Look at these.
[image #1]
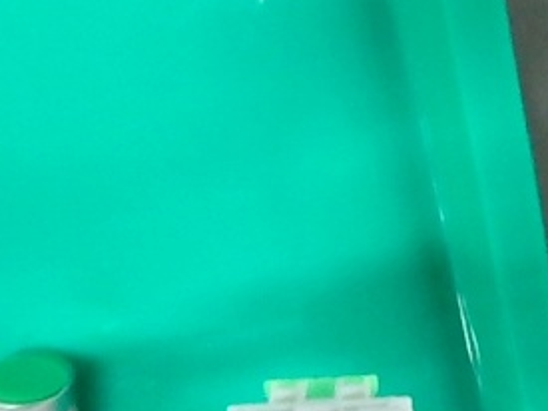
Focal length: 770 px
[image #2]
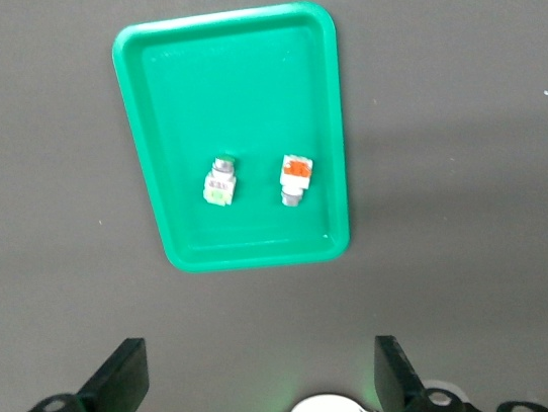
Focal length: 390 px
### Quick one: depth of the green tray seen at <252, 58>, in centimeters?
Depth: 48.8 centimeters.

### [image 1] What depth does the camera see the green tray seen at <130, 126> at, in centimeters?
Around 22.0 centimeters.

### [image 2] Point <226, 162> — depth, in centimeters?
Looks like 51.6 centimeters.

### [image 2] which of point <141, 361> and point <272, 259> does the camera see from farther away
Point <272, 259> sits farther back.

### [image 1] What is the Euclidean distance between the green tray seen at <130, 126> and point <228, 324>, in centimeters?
My estimate is 6.7 centimeters.

